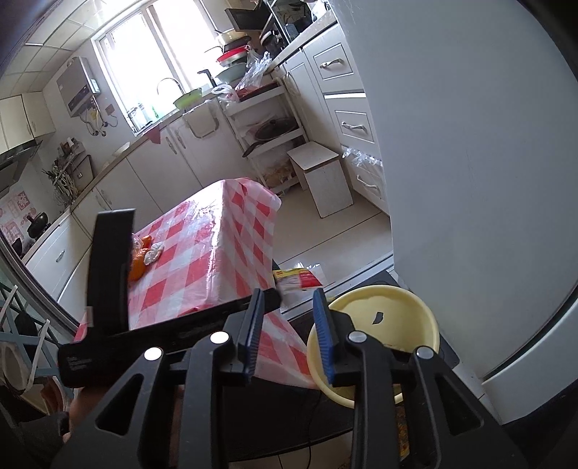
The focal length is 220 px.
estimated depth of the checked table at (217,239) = 36.7 cm
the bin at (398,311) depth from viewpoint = 38.0 cm
